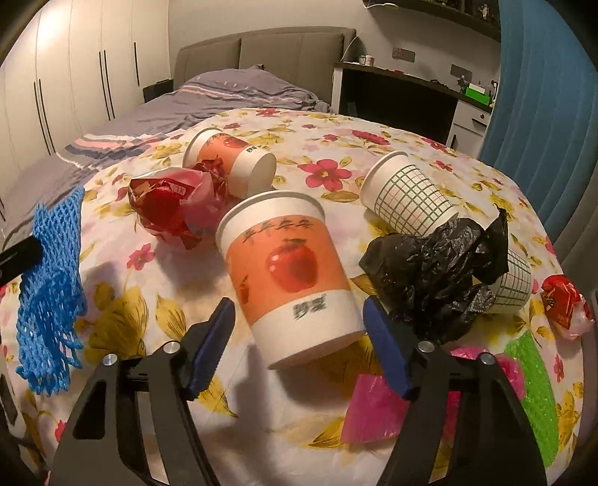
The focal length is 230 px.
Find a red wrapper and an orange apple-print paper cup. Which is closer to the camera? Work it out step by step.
Red wrapper: at (179, 205), depth ≈ 13.6 cm
Orange apple-print paper cup: at (275, 243), depth ≈ 10.9 cm
Compare the depths: 10.9 < 13.6
Closer to the camera: orange apple-print paper cup
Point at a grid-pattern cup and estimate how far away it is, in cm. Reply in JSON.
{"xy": [397, 191], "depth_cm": 17.9}
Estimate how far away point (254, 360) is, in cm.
12.6
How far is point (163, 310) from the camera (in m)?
0.143
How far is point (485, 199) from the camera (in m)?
0.284
